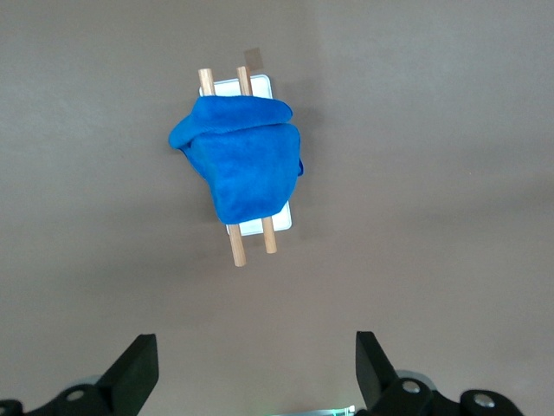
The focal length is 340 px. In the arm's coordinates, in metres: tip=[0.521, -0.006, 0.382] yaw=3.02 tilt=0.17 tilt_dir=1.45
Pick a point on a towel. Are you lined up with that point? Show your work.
Towel: at (247, 160)
Spot straight below the gripper: (271, 205)
Error right in the picture ≈ -0.027 m
Error up in the picture ≈ 0.060 m
Picture right, in the arm's axes = (cos(yaw), sin(yaw)) = (cos(3.02), sin(3.02)) = (-0.993, 0.121)
Picture up, in the arm's axes = (-sin(yaw), cos(yaw)) = (-0.121, -0.993)
Move = error right × picture right + error up × picture up = -0.027 × (-0.993, 0.121) + 0.060 × (-0.121, -0.993) = (0.020, -0.063) m
Target = tip + move = (0.521, -0.006) + (0.020, -0.063) = (0.541, -0.069) m
Length of the move = √(0.020² + (-0.063)²) = 0.066 m
Lined up (within 0.02 m)? 0.066 ≥ 0.02, so no
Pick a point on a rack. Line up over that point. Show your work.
Rack: at (236, 245)
Spot straight below the gripper: (271, 205)
Error right in the picture ≈ -0.045 m
Error up in the picture ≈ -0.047 m
Picture right, in the arm's axes = (cos(yaw), sin(yaw)) = (cos(3.02), sin(3.02)) = (-0.993, 0.121)
Picture up, in the arm's axes = (-sin(yaw), cos(yaw)) = (-0.121, -0.993)
Move = error right × picture right + error up × picture up = -0.045 × (-0.993, 0.121) + (-0.047) × (-0.121, -0.993) = (0.050, 0.041) m
Target = tip + move = (0.521, -0.006) + (0.050, 0.041) = (0.571, 0.035) m
Length of the move = √(0.050² + 0.041²) = 0.065 m
Already lined up (within 0.02 m)? 0.065 ≥ 0.02, so no
